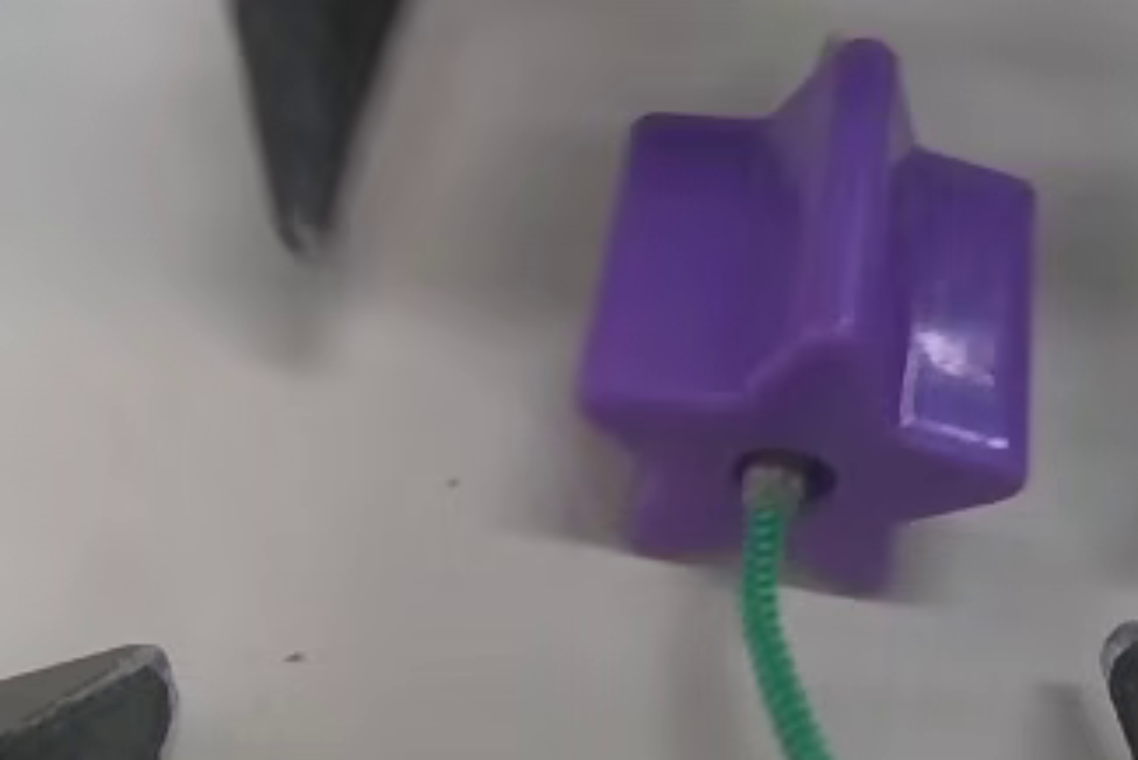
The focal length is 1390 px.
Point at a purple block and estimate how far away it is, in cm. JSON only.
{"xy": [817, 281], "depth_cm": 9.3}
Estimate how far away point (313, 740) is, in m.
0.107
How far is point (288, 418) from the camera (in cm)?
12.2
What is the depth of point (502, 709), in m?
0.109
